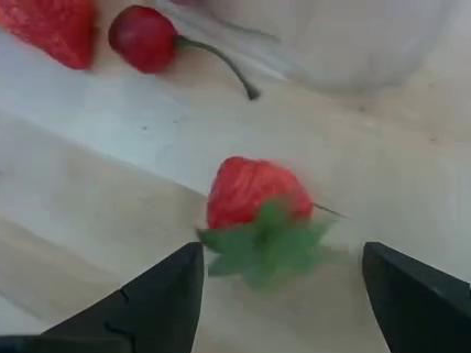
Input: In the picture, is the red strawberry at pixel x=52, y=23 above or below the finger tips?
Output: above
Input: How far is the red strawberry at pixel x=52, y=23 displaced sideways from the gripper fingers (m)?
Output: 0.086 left
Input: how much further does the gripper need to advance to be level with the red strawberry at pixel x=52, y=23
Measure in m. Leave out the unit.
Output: 0.046
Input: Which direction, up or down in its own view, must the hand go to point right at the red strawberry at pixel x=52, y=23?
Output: up
